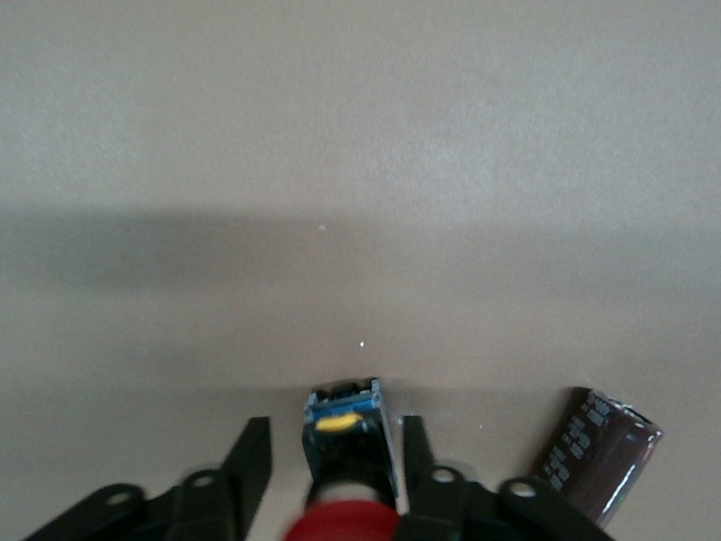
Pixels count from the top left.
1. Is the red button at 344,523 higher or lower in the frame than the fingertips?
Lower.
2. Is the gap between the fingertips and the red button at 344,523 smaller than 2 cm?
No.
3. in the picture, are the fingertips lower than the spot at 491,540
No.
